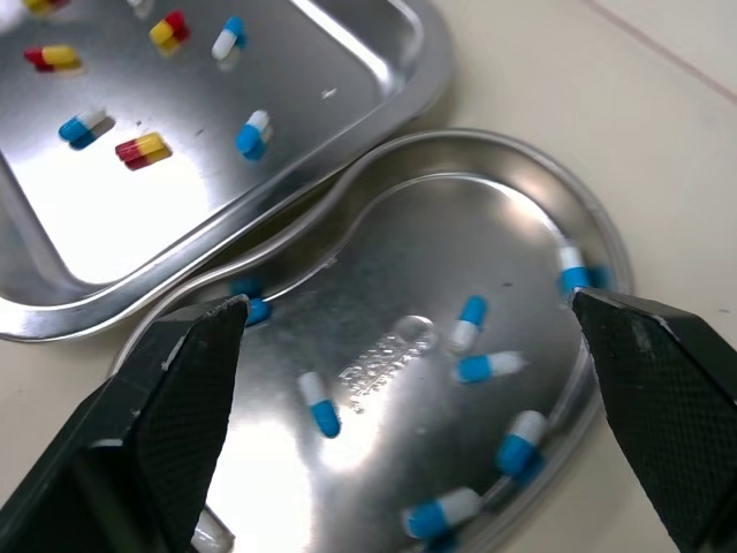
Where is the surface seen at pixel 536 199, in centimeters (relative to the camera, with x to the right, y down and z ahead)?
(6.1, -2.8, 16.3)

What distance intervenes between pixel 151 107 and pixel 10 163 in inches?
2.51

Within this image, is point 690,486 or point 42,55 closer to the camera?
point 690,486

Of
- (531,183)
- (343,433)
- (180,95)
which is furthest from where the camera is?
(180,95)

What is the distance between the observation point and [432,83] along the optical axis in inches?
6.78

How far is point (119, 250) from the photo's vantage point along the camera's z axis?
174mm

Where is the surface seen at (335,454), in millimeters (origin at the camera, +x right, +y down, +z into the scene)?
(-11, 55, 141)

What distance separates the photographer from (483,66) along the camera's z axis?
199mm

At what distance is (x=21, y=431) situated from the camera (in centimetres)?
14.3

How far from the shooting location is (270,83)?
205 millimetres

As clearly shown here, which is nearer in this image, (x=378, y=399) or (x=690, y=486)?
(x=690, y=486)

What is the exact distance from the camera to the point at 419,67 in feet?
0.574

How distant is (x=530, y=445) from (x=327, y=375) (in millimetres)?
67

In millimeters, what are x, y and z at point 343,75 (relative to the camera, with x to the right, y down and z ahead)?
(-12, -93, 205)

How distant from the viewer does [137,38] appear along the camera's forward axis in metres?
0.222

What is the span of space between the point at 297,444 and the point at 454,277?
0.078 metres

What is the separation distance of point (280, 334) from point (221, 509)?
0.056 m

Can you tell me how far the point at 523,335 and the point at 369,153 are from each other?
0.275 ft

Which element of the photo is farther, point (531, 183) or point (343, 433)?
point (531, 183)

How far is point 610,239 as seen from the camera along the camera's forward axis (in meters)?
0.147

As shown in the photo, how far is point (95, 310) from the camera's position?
14.0cm

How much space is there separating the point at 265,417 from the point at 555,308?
0.104m

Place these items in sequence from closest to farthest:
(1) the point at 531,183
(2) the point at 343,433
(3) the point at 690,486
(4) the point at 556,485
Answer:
1. (3) the point at 690,486
2. (4) the point at 556,485
3. (2) the point at 343,433
4. (1) the point at 531,183
